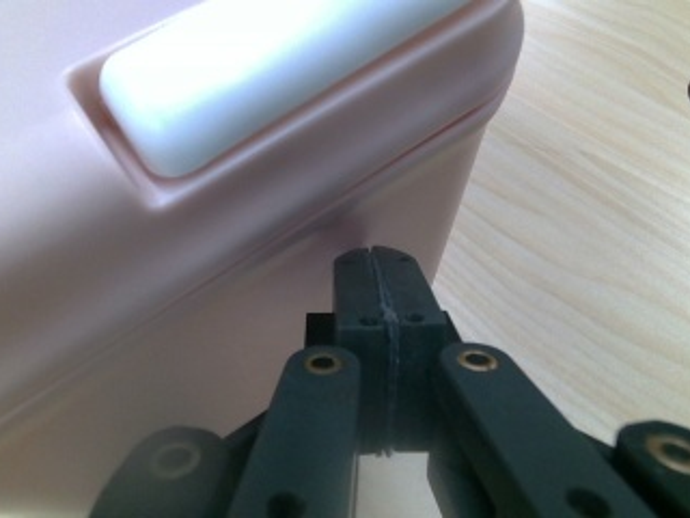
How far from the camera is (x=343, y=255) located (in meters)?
0.109

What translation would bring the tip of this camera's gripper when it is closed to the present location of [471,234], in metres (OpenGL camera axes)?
(0.055, 0.018, -0.114)

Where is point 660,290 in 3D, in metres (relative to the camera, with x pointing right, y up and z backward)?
(0.138, -0.014, -0.209)

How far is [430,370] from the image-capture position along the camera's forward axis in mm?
80

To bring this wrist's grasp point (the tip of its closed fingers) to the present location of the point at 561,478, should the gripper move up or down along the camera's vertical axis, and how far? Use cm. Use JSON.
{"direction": "down", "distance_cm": 1.7}

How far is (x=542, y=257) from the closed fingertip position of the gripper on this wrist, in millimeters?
137

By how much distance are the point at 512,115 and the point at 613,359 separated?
5.50 inches

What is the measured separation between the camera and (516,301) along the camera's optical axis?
0.685 ft

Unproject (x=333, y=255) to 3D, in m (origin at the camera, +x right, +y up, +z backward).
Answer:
(-0.003, 0.001, -0.112)

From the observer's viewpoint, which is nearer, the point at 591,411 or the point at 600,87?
the point at 591,411

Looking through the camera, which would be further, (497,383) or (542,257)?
(542,257)

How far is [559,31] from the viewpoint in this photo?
29.6 cm

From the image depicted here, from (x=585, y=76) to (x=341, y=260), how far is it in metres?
0.245

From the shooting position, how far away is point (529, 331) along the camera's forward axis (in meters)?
0.202

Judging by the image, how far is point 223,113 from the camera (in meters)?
0.069

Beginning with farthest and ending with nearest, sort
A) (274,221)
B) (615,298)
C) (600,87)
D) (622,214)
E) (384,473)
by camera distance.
(600,87) > (622,214) > (615,298) > (384,473) > (274,221)

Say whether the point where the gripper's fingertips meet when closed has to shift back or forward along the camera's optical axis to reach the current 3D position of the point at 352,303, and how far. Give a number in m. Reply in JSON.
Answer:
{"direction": "back", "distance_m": 0.027}

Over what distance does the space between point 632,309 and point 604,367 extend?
3.1 cm

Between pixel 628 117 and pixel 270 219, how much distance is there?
25.2cm

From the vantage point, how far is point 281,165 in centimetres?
7.8

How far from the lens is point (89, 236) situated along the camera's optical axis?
6.6 centimetres

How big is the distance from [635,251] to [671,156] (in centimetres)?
6.5

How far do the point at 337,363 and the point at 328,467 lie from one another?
21mm

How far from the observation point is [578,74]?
27.6cm

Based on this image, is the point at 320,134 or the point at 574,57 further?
the point at 574,57

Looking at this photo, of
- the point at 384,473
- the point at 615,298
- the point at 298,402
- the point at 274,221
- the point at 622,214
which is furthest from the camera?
the point at 622,214

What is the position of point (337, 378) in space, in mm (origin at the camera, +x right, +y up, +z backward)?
(-1, -17, -67)
